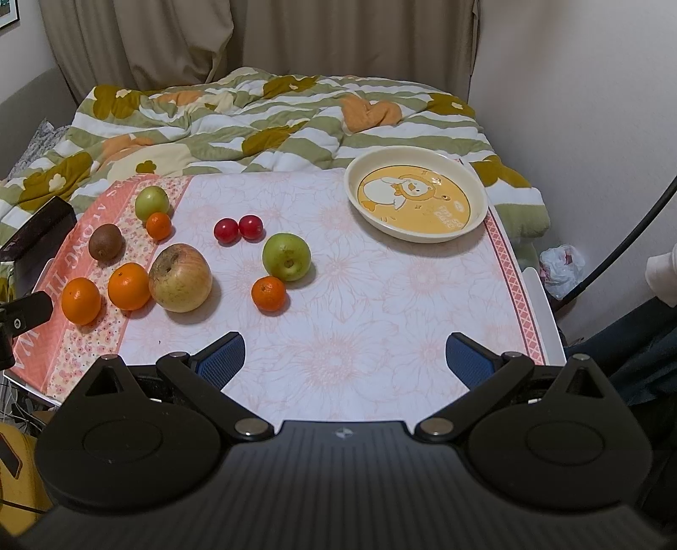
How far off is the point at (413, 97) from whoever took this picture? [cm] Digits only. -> 104.8
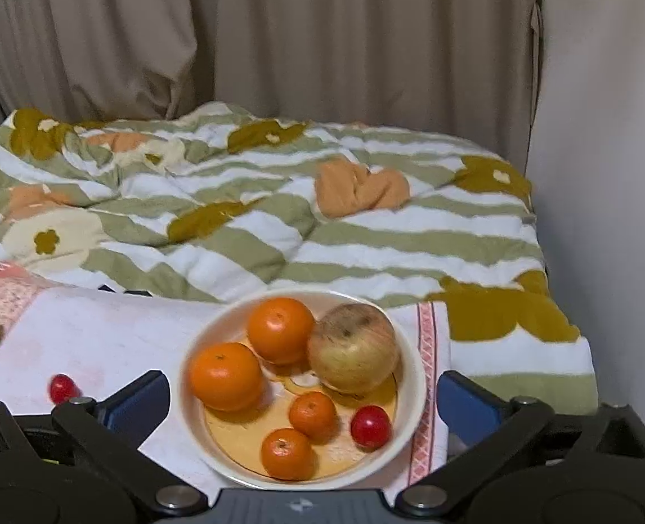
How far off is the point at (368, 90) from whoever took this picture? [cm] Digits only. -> 131.7
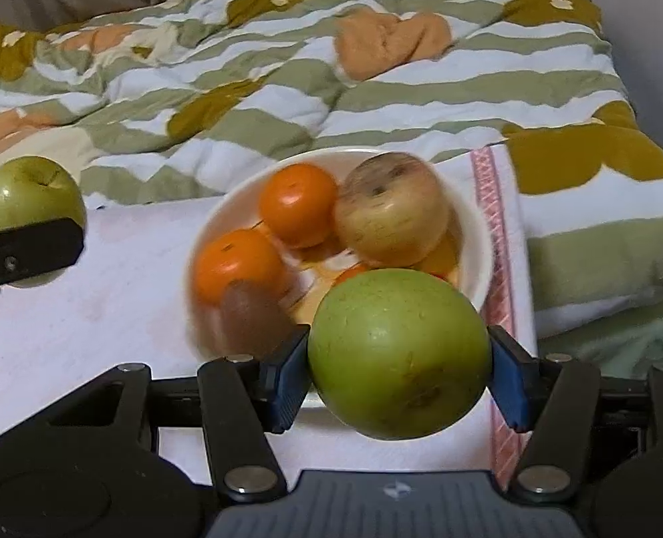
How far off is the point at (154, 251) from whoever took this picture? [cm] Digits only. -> 38.4
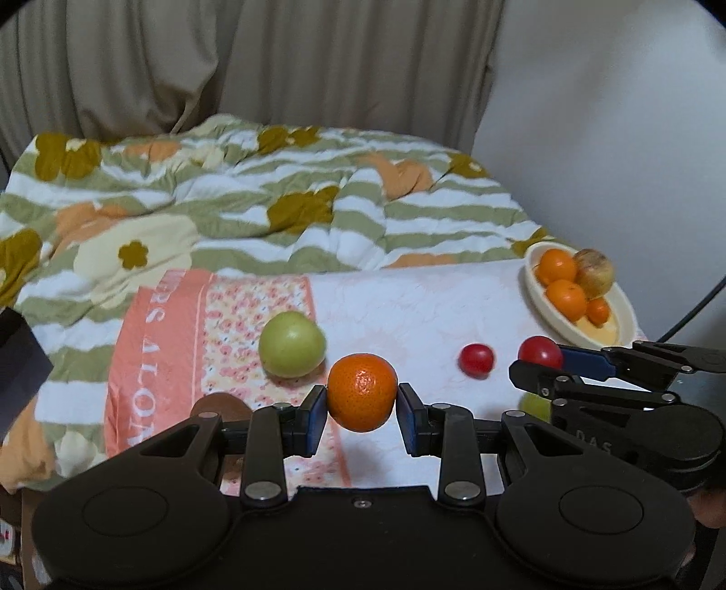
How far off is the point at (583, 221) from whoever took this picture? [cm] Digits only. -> 87.3
